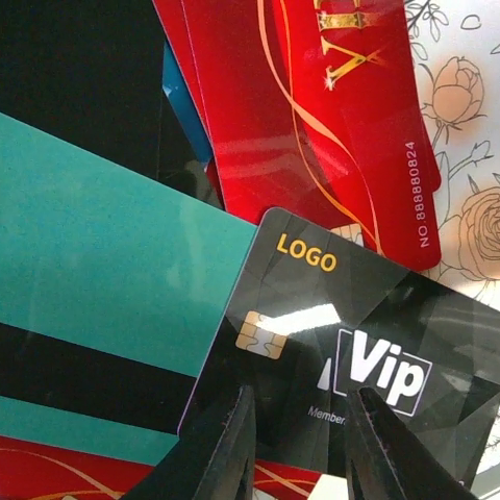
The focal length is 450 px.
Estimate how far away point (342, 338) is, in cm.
10.8
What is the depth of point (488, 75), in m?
0.124
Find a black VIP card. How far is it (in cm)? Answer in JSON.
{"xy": [341, 323], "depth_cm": 10.7}
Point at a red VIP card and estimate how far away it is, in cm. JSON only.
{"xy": [304, 63], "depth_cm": 10.1}
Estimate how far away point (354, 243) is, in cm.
10.8
